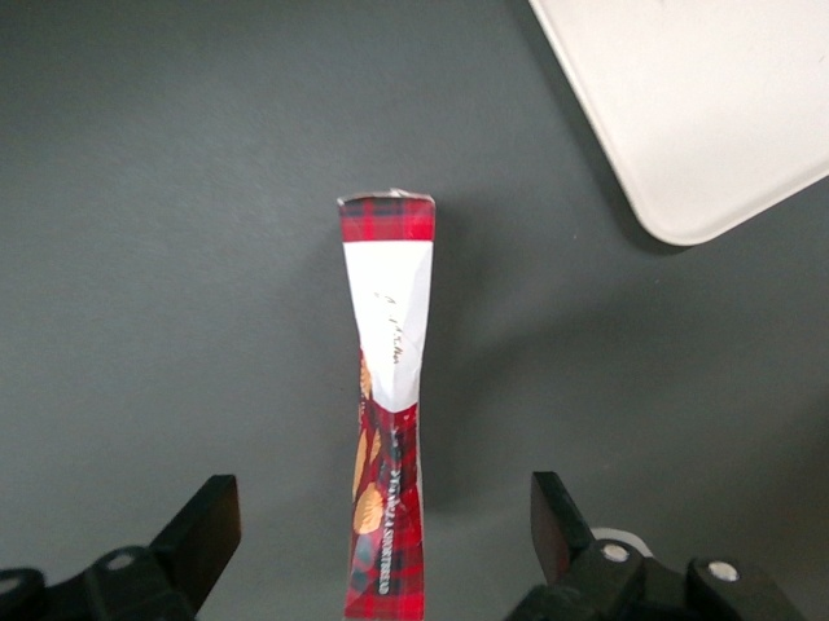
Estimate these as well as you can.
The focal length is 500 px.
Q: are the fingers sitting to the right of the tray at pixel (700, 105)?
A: no
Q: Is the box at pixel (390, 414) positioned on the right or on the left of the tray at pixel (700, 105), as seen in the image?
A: left
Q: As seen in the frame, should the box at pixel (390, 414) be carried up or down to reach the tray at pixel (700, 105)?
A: up
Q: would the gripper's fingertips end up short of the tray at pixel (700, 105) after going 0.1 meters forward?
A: yes
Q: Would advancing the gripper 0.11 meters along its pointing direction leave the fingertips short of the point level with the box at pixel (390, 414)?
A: no
